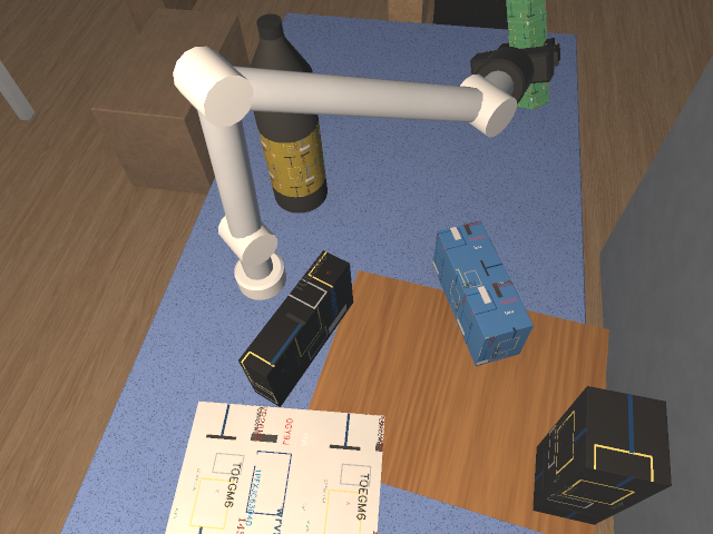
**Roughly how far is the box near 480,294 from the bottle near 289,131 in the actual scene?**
334 mm

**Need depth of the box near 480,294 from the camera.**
708 mm

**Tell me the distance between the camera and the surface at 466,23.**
1969 mm

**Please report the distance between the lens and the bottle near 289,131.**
757 mm

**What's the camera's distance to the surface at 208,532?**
640 mm

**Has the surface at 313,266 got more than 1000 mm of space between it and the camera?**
no

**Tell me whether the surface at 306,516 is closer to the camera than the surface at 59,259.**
yes

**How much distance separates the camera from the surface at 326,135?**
999 mm

